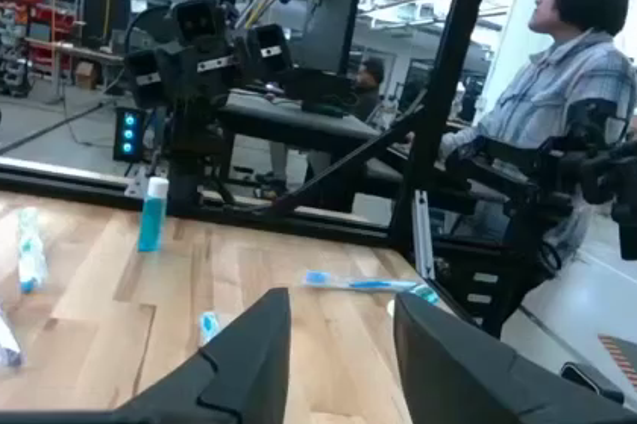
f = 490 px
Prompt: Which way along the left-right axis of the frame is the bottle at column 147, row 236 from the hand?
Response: left

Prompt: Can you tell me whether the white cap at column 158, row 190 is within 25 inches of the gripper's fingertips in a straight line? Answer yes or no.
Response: yes

